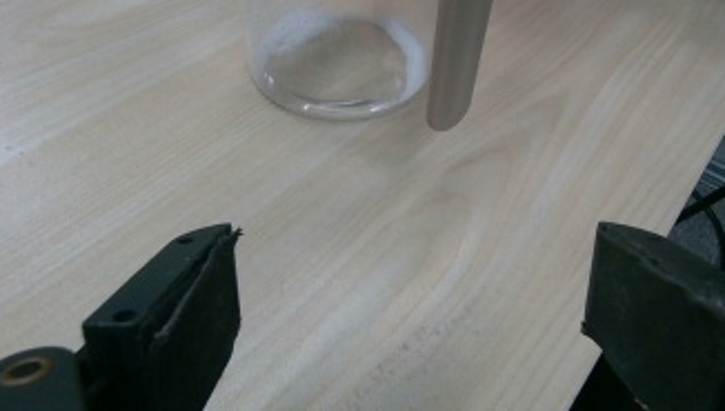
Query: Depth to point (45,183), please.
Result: 16.9 centimetres
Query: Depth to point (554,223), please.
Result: 16.9 centimetres
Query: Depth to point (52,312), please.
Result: 14.1 centimetres
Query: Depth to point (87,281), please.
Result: 14.8 centimetres
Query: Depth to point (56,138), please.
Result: 18.2 centimetres
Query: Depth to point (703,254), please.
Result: 91.3 centimetres
